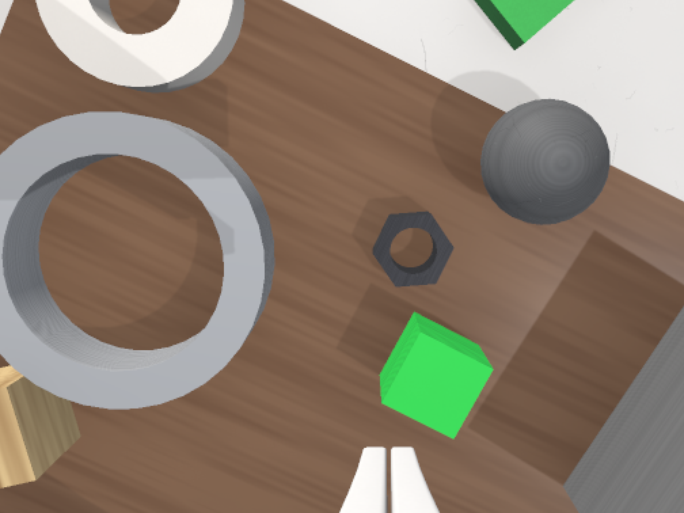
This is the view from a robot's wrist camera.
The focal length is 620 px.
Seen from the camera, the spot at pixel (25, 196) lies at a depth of 218 mm.
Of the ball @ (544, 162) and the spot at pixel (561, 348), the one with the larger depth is the spot at pixel (561, 348).
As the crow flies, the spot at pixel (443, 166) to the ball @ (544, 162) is 50 mm.
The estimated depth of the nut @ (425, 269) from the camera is 227 mm.
